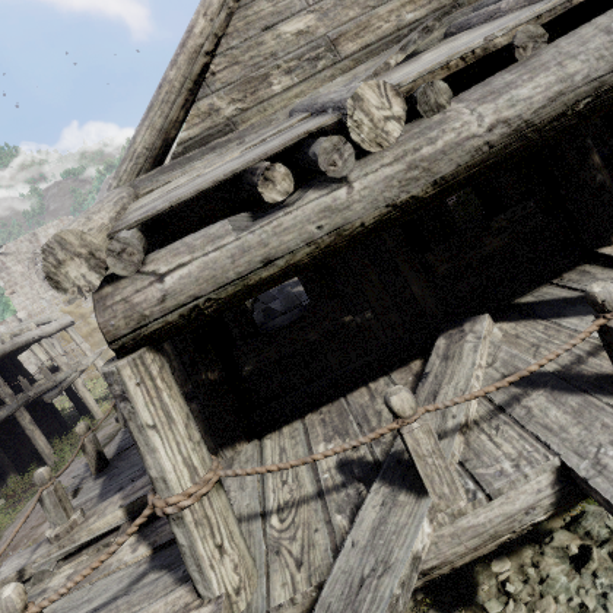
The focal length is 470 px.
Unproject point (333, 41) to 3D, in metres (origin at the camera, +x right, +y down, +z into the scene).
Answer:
(0.30, -3.12, 5.24)

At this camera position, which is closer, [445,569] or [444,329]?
[445,569]

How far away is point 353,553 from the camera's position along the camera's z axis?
10.2 ft

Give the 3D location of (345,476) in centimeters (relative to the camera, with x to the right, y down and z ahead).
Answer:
(30, 136, 399)

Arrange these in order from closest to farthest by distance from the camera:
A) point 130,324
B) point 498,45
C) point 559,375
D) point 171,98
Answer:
point 130,324, point 498,45, point 559,375, point 171,98

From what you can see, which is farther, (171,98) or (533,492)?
(171,98)

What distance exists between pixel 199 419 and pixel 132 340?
2224 millimetres

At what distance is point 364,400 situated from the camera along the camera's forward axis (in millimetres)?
4966

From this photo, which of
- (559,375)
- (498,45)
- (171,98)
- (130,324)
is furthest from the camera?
(171,98)

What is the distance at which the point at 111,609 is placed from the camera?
153 inches

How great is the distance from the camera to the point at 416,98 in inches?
124

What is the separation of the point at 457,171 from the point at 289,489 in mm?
2922

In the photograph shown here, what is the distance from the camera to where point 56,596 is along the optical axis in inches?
124

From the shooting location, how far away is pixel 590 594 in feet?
12.4

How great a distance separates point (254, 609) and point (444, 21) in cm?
572

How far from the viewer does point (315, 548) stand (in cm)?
342

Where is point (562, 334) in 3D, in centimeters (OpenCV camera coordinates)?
(226, 23, 436)

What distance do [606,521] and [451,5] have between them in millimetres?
5454

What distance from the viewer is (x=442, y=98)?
124 inches

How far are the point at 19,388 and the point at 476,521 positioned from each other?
911 inches

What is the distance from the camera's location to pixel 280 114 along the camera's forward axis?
504 cm

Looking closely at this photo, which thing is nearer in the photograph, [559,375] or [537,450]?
[537,450]

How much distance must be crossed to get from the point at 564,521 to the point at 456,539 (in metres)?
1.87
